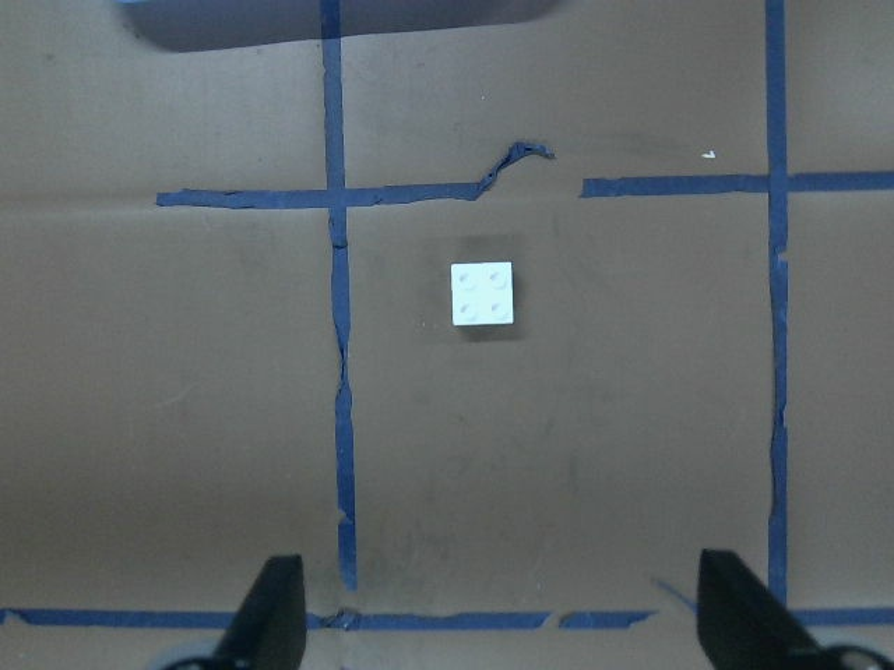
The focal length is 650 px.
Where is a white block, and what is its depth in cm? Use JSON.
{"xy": [479, 285], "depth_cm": 33.7}
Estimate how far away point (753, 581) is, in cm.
12.8
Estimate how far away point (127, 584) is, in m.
0.374
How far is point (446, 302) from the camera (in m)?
0.359
